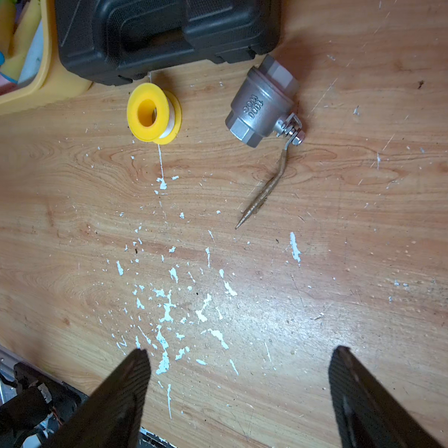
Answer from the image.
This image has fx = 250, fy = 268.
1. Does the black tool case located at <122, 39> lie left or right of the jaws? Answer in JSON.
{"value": "left"}
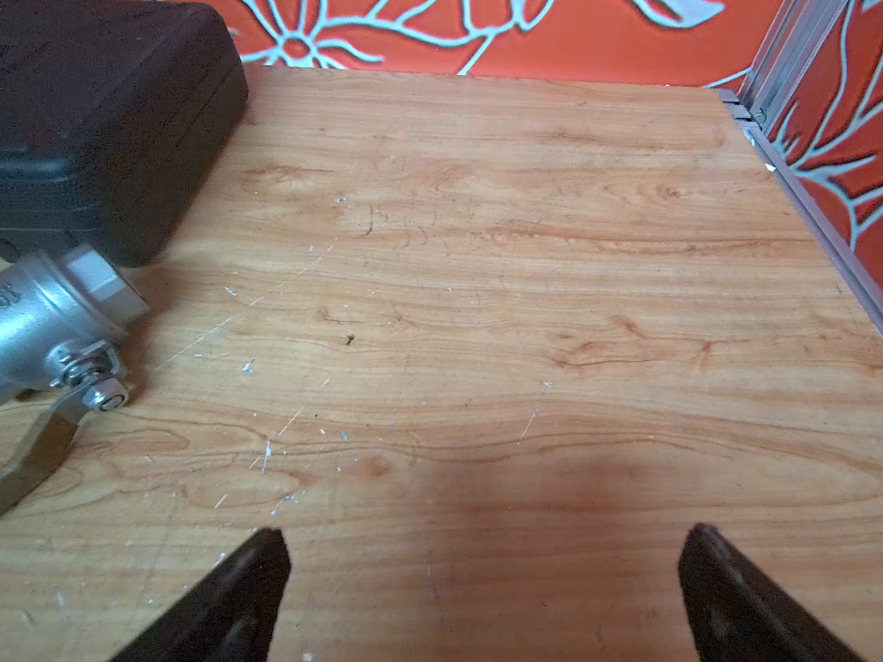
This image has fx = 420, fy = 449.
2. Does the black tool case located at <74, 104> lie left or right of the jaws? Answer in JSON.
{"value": "left"}
